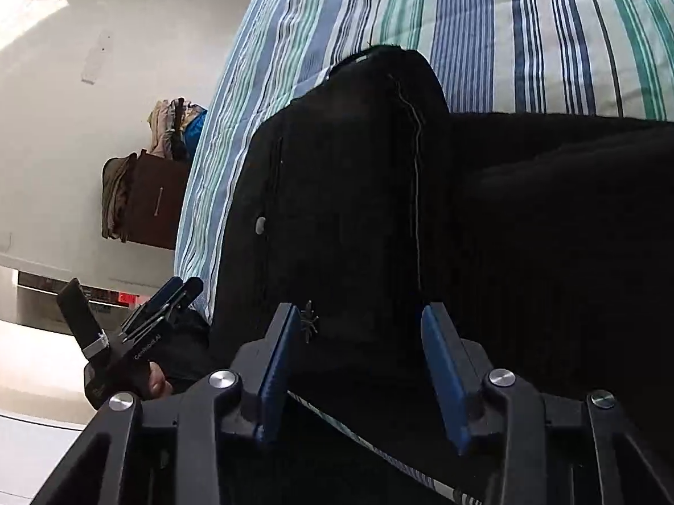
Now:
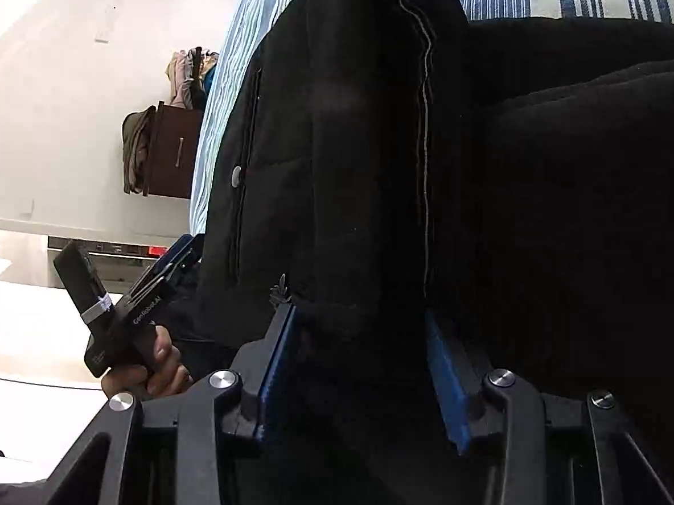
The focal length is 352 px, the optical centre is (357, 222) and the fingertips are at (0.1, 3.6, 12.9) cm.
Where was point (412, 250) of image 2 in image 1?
[410, 280]
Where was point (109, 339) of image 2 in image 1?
[109, 374]
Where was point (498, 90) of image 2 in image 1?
[470, 163]
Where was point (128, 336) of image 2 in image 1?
[127, 371]
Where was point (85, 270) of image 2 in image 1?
[85, 306]
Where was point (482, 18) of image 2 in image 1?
[457, 108]
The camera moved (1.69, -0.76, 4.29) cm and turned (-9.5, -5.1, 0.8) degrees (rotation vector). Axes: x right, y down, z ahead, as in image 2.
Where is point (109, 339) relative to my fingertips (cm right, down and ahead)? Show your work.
Match in image 1: (109, 374)
Lens distortion: large, but it has little effect on this depth
Without the rotation = (109, 374) rotated by (9.5, 5.1, -0.8) degrees = (166, 306)
Parallax in x = 166 - 109 = 57 px
Pixels from centre = 166 - 357 = -191 px
Depth = (focal length × move right - pixels from centre × move ahead) / parallax = (352 × 1.69 - (-191) × 4.29) / 57 = (594.88 - (-819.39)) / 57 = 1414.27 / 57 = 24.8 cm
Right of the camera ≈ -22.6 cm
Down from the camera ≈ 10.6 cm
From the fingertips = (right, down, depth) - fingertips = (-22.6, 10.6, 24.8) - (0.1, 3.6, 12.9) = (-22.7, 7.0, 11.9) cm
Is that point where the fingertips would close? no
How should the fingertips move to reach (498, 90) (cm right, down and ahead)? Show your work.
Match in image 1: (470, 163)
Lens distortion: too large to triangulate
Depth by eye ≈ 11.2 cm
Right of the camera ≈ 5.1 cm
Down from the camera ≈ -4.7 cm
From the fingertips = (right, down, depth) - fingertips = (5.1, -4.7, 11.2) - (0.1, 3.6, 12.9) = (5.0, -8.3, -1.7) cm
Is that point where the fingertips would close? no
